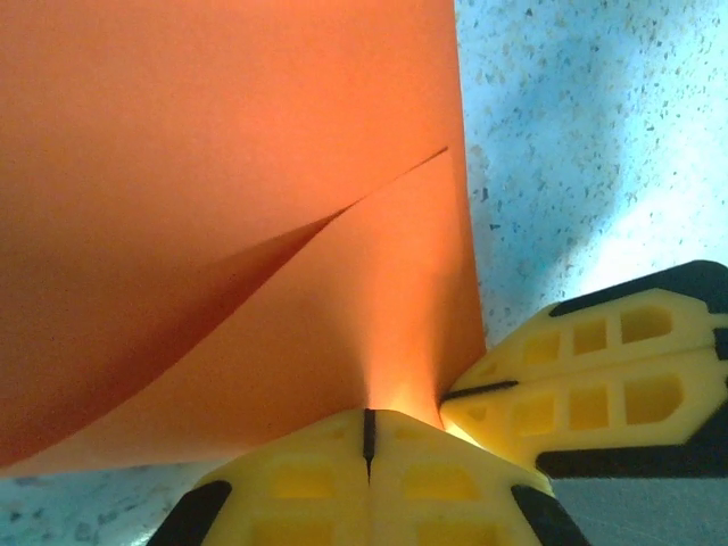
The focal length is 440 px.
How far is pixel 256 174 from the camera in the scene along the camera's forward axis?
0.07 meters

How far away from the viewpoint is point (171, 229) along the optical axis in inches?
2.49

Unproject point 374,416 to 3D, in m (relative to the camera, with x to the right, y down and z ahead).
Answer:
(0.002, 0.028, 0.085)

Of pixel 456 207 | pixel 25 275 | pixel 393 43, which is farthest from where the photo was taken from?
pixel 456 207

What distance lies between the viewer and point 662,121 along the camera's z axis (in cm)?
15.6

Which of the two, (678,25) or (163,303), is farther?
(678,25)

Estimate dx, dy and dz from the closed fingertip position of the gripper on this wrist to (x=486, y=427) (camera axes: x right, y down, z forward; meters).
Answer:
(0.027, 0.001, 0.007)

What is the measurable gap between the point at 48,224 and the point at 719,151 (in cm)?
25.8

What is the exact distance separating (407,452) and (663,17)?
0.15m

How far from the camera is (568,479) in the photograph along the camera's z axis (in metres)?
0.08

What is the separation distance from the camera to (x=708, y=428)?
71mm

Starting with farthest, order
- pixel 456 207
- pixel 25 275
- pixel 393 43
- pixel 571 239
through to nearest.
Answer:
1. pixel 571 239
2. pixel 456 207
3. pixel 393 43
4. pixel 25 275

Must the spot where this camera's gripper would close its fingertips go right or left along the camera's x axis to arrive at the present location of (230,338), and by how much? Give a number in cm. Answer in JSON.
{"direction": "left", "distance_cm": 2.3}

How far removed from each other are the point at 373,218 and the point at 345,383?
0.111 feet

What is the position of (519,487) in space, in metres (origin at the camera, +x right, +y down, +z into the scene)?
(0.022, 0.030, 0.061)

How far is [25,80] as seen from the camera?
49 mm

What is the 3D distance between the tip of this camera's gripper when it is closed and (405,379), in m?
0.02

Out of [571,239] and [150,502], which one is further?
[571,239]

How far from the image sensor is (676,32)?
143mm

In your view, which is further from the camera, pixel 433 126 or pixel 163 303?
pixel 433 126

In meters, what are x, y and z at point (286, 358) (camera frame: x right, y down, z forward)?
(-0.014, 0.015, 0.079)

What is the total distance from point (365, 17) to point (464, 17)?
2.6 cm

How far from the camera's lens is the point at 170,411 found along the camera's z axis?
70 millimetres

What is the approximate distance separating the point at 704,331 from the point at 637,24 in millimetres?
95

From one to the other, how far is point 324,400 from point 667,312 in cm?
7.4

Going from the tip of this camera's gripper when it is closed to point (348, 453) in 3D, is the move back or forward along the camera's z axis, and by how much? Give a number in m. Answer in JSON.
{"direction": "back", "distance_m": 0.022}

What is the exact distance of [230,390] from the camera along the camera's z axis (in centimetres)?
7.5
